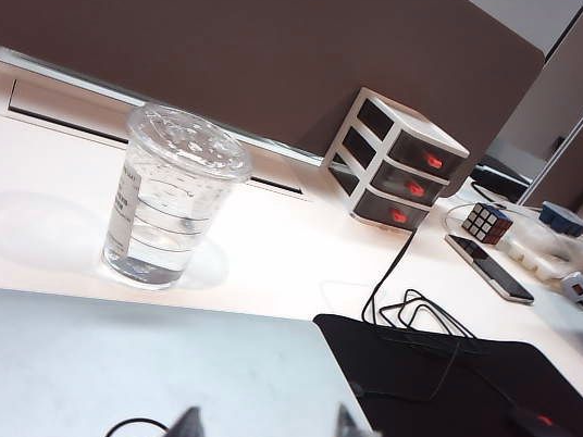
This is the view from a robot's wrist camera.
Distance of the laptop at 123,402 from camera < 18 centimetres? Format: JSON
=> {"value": false}
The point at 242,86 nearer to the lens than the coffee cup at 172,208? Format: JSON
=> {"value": false}
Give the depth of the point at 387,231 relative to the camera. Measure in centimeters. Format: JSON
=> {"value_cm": 75.2}
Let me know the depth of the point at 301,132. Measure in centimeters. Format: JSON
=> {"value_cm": 81.2}
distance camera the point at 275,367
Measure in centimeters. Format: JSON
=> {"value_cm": 34.9}
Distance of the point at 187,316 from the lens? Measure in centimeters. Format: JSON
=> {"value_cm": 35.2}
